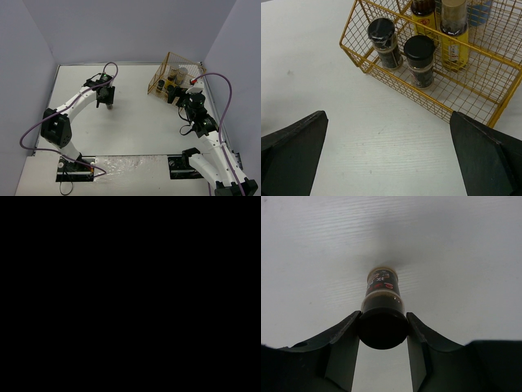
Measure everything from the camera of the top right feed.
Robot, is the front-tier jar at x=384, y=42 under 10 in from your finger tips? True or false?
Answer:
true
